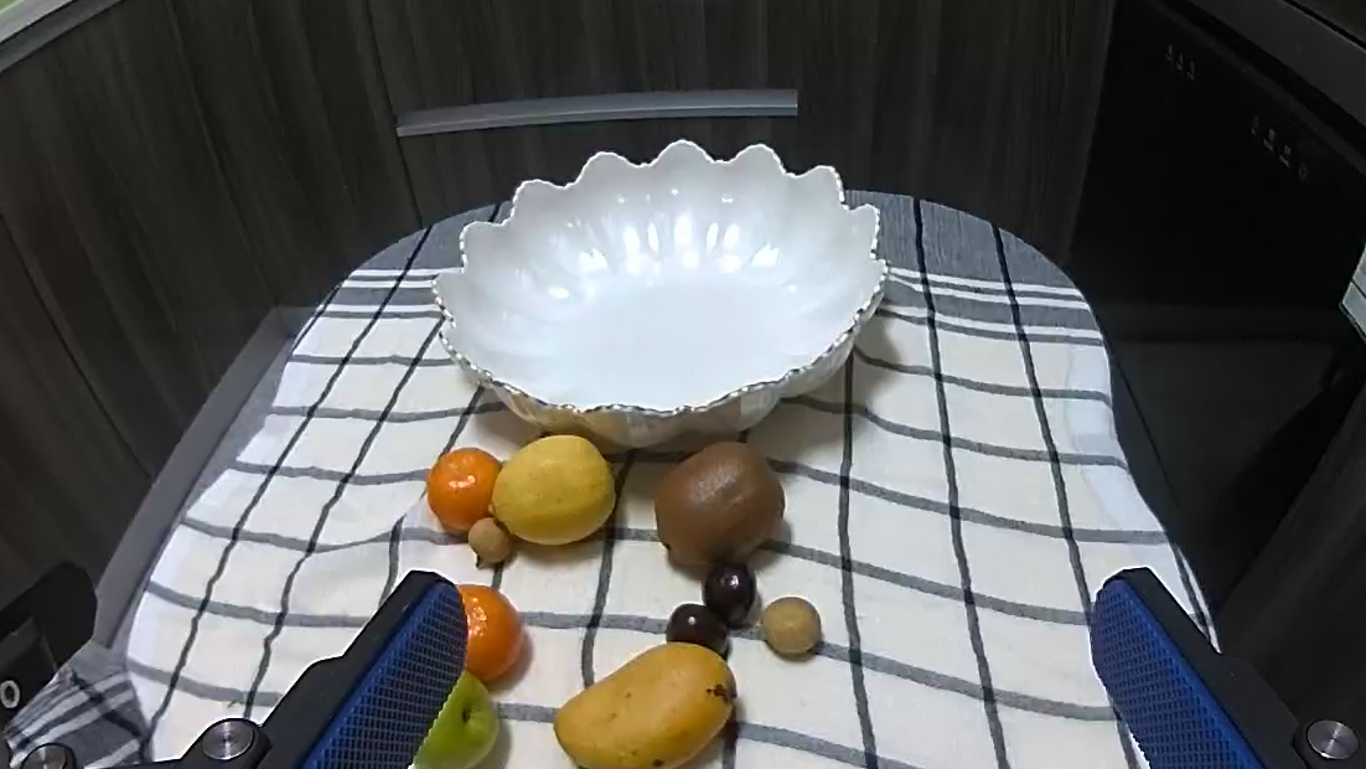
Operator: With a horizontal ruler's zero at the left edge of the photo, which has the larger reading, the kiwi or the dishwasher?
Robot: the dishwasher
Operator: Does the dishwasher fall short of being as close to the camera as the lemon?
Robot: yes
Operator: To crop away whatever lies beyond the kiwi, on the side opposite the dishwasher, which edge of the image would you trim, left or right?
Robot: left
